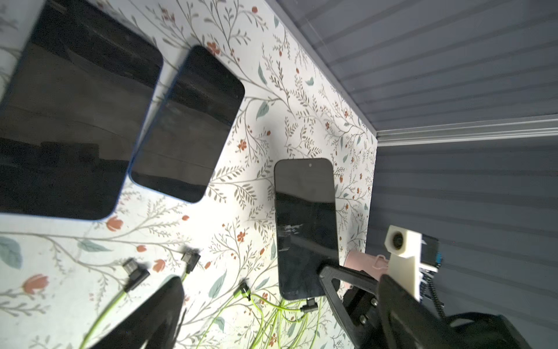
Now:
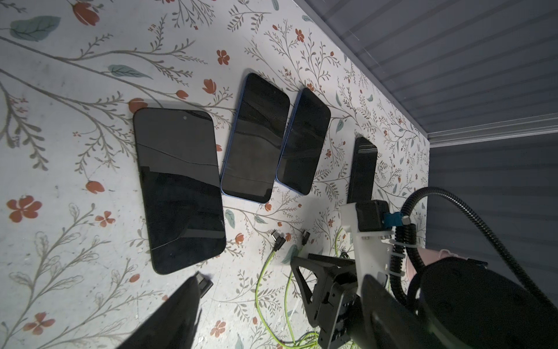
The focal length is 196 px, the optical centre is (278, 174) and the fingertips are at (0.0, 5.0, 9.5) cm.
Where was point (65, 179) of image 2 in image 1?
out of view
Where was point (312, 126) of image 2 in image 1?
[208, 101]
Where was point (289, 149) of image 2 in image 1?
[159, 133]
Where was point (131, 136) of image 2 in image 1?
out of view
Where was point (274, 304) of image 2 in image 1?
out of view
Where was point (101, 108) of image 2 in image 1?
out of view
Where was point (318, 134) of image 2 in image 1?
[218, 115]
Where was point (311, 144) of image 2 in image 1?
[204, 127]
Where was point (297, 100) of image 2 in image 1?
[182, 59]
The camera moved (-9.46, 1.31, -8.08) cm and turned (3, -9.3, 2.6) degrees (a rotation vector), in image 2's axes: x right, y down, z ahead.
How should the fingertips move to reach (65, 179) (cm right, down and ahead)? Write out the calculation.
Same point in image 1: out of view, so can't triangulate
Depth by eye ~ 15.1 cm
Right of the camera = (x - centre x) * depth / focal length = (65 - 278) * 15.1 / 196 = -16.4 cm
Down from the camera = (y - centre y) * depth / focal length = (179 - 174) * 15.1 / 196 = 0.4 cm
Offset = (right, down, depth) - fingertips = (-16.4, 0.4, 15.1) - (0.0, 5.0, 9.5) = (-16.4, -4.6, 5.6) cm
Would closing now pinch that exact spot? no
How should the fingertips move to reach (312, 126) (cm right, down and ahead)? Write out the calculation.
Same point in image 1: (208, 101)
Lens distortion: small
Without the rotation = (208, 101) rotated by (-3, 9.3, -2.6) degrees = (240, 118)
Disparity in x = 240 - 312 = -72 px
Pixels from centre = 240 - 278 = -38 px
Depth = (focal length * move right - pixels from centre * move ahead) / disparity = (196 * (-9.46) - (-38) * (-8.08)) / (-72) = (-1854.16 - 307.04) / (-72) = -2161.2 / (-72) = 30.0 cm
Right of the camera ~ 5.3 cm
Down from the camera ~ -6.9 cm
Offset = (right, down, depth) - fingertips = (5.3, -6.9, 30.0) - (0.0, 5.0, 9.5) = (5.3, -11.9, 20.5) cm
Would closing now pinch that exact spot? no
